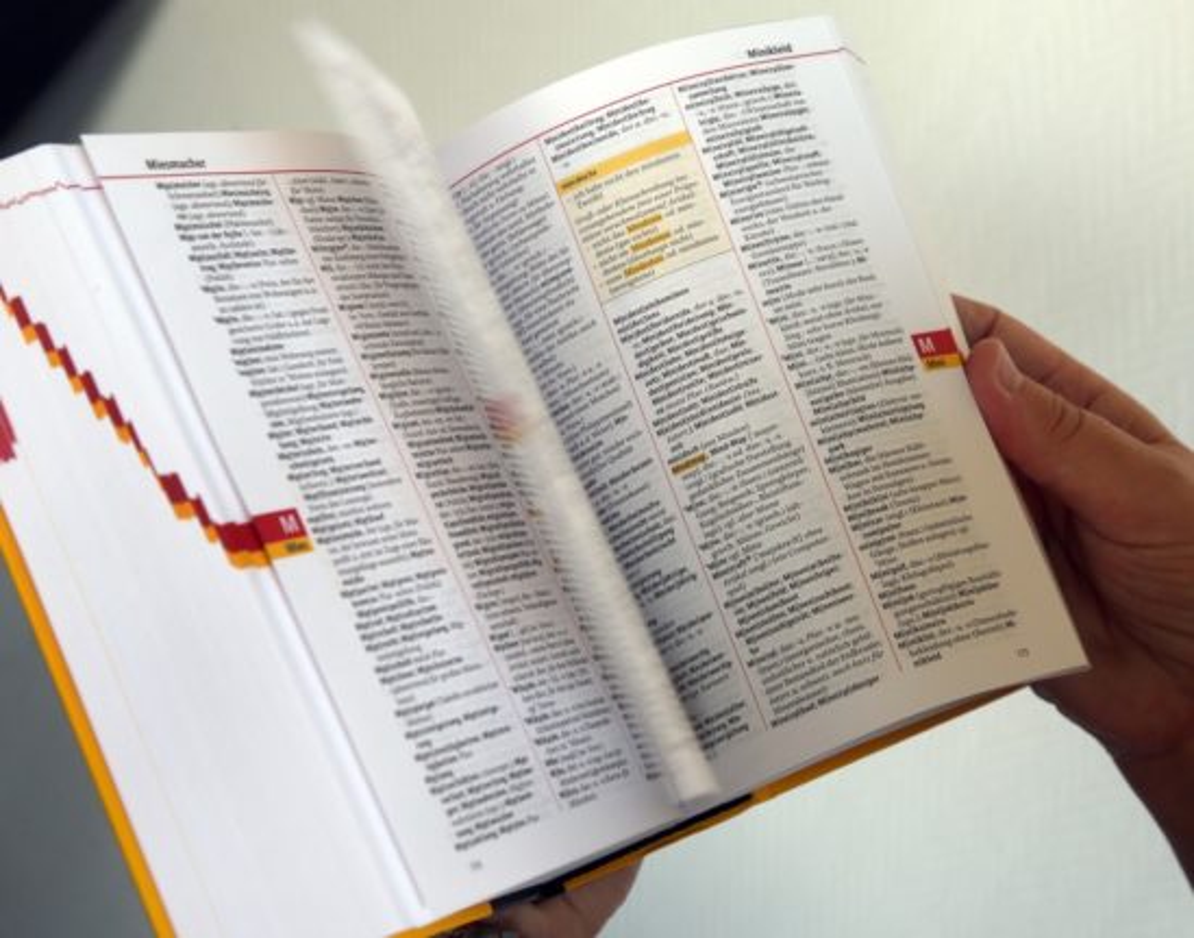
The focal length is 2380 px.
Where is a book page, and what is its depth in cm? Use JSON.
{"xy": [381, 508], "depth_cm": 53.8}
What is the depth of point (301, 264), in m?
0.55
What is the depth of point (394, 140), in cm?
53.9
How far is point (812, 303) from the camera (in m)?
0.58
